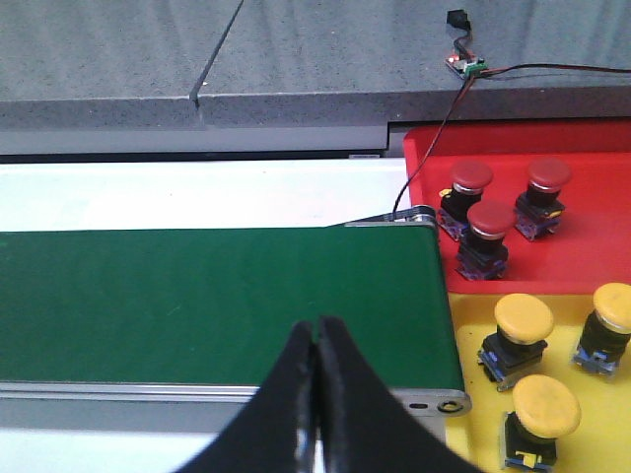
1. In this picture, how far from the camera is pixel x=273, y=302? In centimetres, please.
Around 36.5 centimeters
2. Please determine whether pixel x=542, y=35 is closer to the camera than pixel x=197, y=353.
No
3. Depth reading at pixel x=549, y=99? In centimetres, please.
Around 51.5 centimeters
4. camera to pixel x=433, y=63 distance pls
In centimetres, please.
Around 56.4 centimeters
